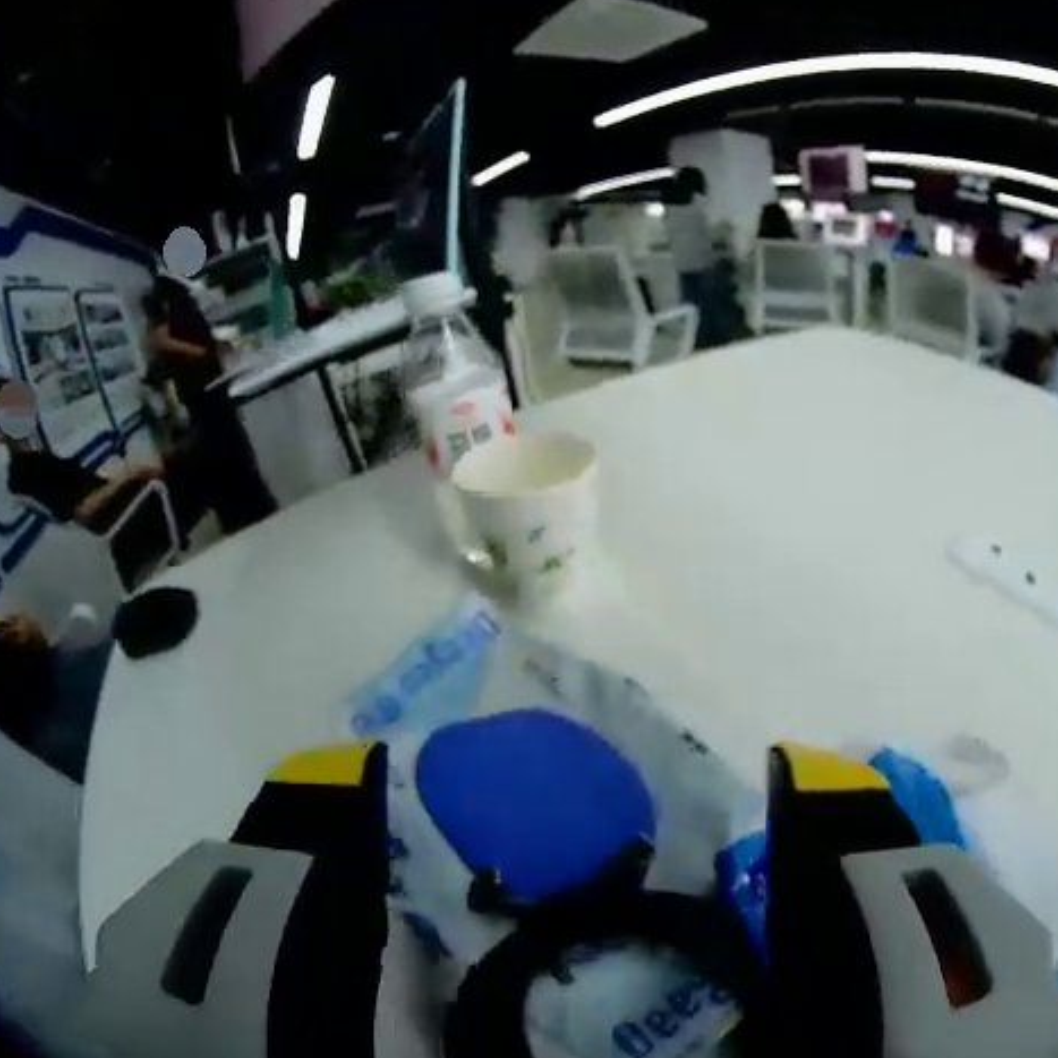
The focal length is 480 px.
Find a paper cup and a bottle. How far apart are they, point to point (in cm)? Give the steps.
Paper cup: pixel (531, 463), depth ≈ 26.2 cm
Bottle: pixel (454, 384), depth ≈ 24.1 cm
Gap in the image plane ≈ 5.7 cm
Depth gap = 26.2 - 24.1 = 2.1 cm
Straight-line distance = √(gap in the image plane² + depth gap²) = √(5.7² + 2.1²) = 6.1 cm
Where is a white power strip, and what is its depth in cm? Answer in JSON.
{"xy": [984, 551], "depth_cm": 23.2}
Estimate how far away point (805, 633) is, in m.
0.218
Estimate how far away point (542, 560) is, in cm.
23.5
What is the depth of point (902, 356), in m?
0.589
